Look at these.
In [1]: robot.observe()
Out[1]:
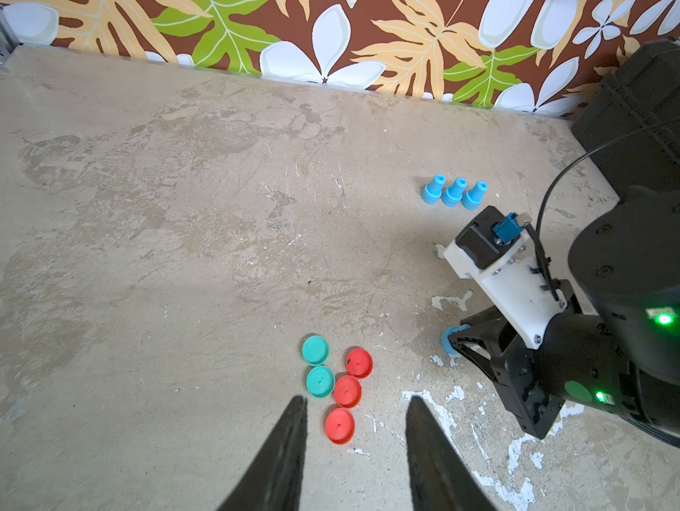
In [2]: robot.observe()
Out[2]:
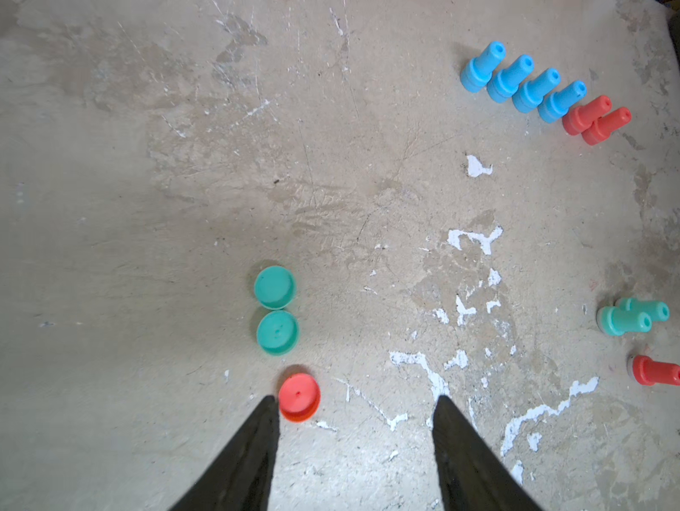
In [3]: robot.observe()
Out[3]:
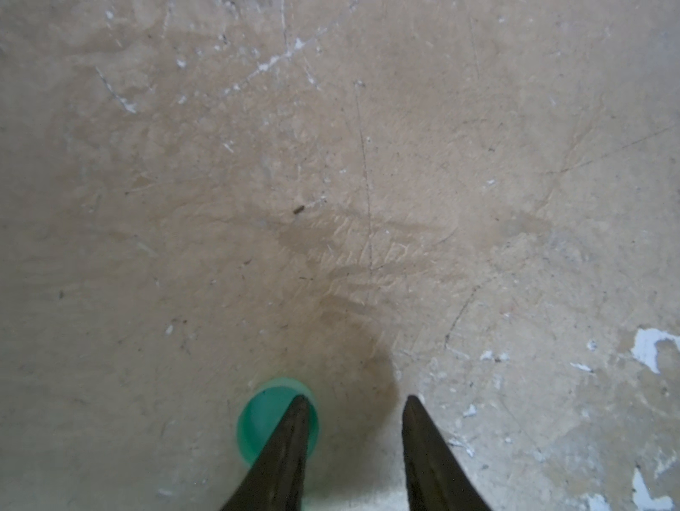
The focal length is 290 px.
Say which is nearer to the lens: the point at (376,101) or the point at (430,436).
point at (430,436)
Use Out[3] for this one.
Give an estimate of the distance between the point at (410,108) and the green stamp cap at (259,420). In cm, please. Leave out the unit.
11.9
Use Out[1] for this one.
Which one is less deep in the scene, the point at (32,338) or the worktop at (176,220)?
point at (32,338)
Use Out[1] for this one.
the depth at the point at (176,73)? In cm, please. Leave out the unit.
45.4
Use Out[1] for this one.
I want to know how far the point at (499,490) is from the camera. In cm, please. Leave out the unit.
25.4
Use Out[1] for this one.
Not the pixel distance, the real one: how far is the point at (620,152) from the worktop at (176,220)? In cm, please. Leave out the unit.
74.5
